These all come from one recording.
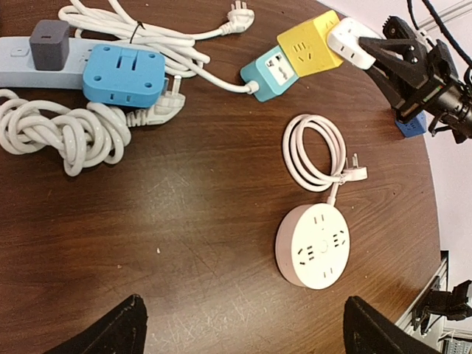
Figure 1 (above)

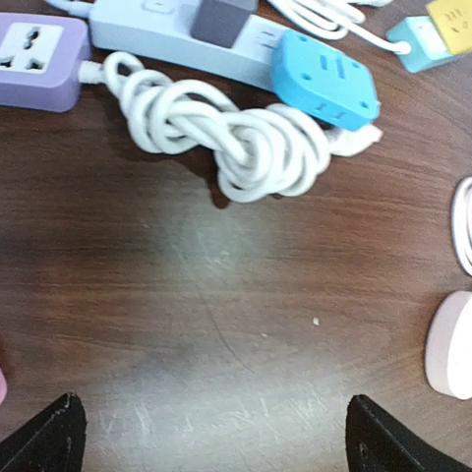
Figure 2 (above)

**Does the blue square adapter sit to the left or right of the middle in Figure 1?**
left

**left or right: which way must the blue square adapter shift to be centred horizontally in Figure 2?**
left

